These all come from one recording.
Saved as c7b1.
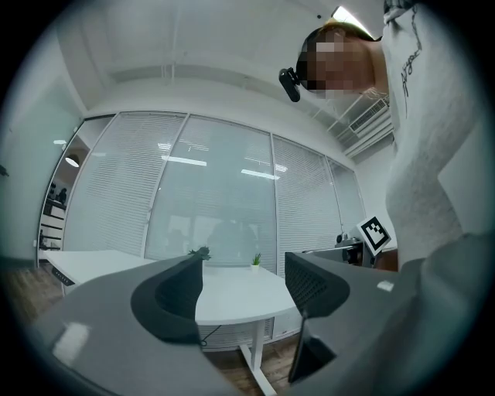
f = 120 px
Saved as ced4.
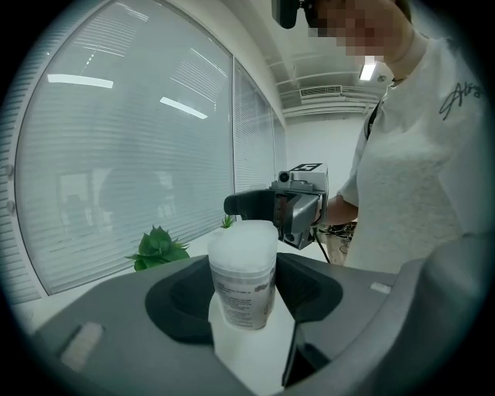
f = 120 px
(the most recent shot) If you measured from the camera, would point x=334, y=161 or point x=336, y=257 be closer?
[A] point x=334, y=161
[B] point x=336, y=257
B
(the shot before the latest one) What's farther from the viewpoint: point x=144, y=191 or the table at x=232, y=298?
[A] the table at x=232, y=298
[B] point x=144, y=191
B
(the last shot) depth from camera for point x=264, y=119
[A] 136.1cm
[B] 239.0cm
A
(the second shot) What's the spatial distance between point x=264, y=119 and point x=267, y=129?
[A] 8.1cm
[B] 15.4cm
B
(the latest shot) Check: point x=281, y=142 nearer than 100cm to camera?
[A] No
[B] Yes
A
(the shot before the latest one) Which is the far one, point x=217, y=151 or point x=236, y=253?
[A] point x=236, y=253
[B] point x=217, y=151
B
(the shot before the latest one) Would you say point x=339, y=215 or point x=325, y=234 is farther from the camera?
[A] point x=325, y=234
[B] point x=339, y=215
B
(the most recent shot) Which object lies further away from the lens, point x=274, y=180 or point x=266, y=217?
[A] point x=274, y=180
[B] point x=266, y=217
A
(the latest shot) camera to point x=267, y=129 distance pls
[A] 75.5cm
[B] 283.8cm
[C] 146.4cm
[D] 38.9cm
C
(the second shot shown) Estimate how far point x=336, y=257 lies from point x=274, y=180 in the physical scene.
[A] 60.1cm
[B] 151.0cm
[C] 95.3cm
B
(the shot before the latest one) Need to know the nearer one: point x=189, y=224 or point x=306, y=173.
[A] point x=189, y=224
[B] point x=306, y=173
A
